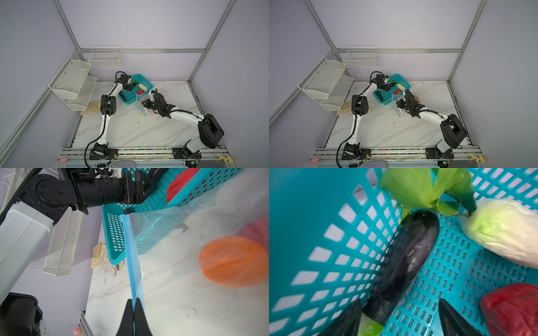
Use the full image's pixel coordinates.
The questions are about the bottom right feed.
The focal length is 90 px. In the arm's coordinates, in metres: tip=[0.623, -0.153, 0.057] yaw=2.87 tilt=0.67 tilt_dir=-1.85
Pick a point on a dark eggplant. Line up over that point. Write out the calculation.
Dark eggplant: at (407, 258)
Spot straight below the gripper: (400, 304)
Gap right in the picture ≈ 0.007 m
Gap up in the picture ≈ 0.042 m
Picture right, in the arm's axes = (cos(yaw), sin(yaw)) = (cos(2.87), sin(2.87)) = (-0.963, 0.268)
Picture up, in the arm's axes = (-sin(yaw), cos(yaw)) = (-0.268, -0.963)
Move = gap right * picture right + gap up * picture up = 0.007 * (-0.963, 0.268) + 0.042 * (-0.268, -0.963) = (-0.018, -0.039) m
New position = tip + move = (0.623, -0.153) + (-0.018, -0.039) = (0.605, -0.192) m
Length of the move = sqrt((-0.018)^2 + (-0.039)^2) = 0.043 m
Already lined up (within 0.02 m)? 0.043 >= 0.02, so no
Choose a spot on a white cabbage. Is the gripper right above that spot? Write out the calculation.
White cabbage: at (501, 233)
Spot straight below the gripper: (400, 304)
Gap right in the picture ≈ 0.099 m
Gap up in the picture ≈ 0.064 m
Picture right, in the arm's axes = (cos(yaw), sin(yaw)) = (cos(2.87), sin(2.87)) = (-0.963, 0.268)
Picture up, in the arm's axes = (-sin(yaw), cos(yaw)) = (-0.268, -0.963)
Move = gap right * picture right + gap up * picture up = 0.099 * (-0.963, 0.268) + 0.064 * (-0.268, -0.963) = (-0.112, -0.035) m
New position = tip + move = (0.623, -0.153) + (-0.112, -0.035) = (0.511, -0.188) m
Length of the move = sqrt((-0.112)^2 + (-0.035)^2) = 0.117 m
Lined up (within 0.02 m)? 0.117 >= 0.02, so no
